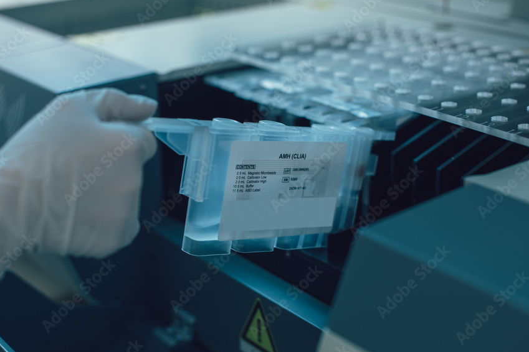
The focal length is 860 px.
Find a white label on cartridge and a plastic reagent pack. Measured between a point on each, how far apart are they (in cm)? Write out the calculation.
White label on cartridge: at (281, 188), depth ≈ 45.4 cm
Plastic reagent pack: at (265, 181), depth ≈ 44.9 cm
Offset in the image plane ≈ 0.9 cm
Depth offset = 45.4 - 44.9 = 0.5 cm
Distance = √(offset in the image plane² + depth offset²) = √(0.9² + 0.5²) = 1.0 cm
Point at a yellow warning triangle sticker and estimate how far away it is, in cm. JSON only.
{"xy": [259, 331], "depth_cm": 53.2}
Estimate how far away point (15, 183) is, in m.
0.499
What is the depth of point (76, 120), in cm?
49.8
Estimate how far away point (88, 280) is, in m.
0.615
